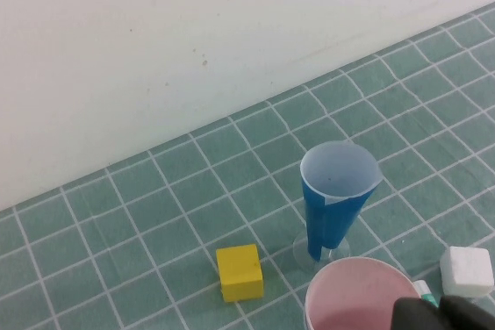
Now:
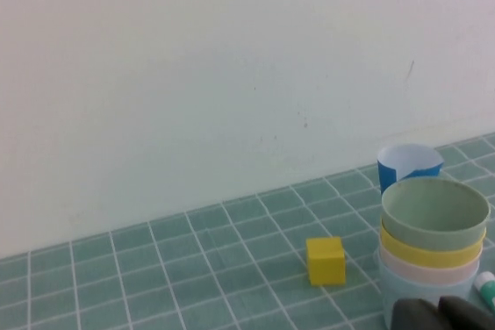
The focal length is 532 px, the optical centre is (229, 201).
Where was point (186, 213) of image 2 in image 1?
[63, 191]
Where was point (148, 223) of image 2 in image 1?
[14, 210]
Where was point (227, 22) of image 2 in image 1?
out of view
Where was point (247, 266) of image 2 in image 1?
[148, 276]
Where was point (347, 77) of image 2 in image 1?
out of view
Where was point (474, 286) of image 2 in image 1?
hidden
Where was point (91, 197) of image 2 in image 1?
out of view
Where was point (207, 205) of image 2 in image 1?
[89, 174]
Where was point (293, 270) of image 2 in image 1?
[203, 280]
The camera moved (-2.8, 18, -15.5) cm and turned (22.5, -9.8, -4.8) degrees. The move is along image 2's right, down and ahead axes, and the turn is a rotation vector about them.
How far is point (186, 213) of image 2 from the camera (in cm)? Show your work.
Same point in image 1: (63, 191)
Lens distortion: small
With the camera's turn undone = (63, 191) rotated by (-22.5, 9.8, 4.8) degrees = (144, 395)
Shift in y = 395 − 213 = 182 px
Pixels from centre = 395 − 201 = 194 px
Depth = (focal length × move down − pixels from centre × move ahead) / shift = (532 × 18 − 194 × (-15.5)) / 182 = (9576 − (-3007)) / 182 = 12583 / 182 = 69.1 cm
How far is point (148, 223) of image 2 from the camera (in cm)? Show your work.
Same point in image 1: (14, 210)
Lens distortion: small
With the camera's turn undone = (14, 210) rotated by (-22.5, 9.8, 4.8) degrees = (93, 410)
Shift in y = 410 − 223 = 187 px
Pixels from centre = 410 − 201 = 209 px
Depth = (focal length × move down − pixels from centre × move ahead) / shift = (532 × 18 − 209 × (-15.5)) / 187 = (9576 − (-3239.5)) / 187 = 12815.5 / 187 = 68.5 cm
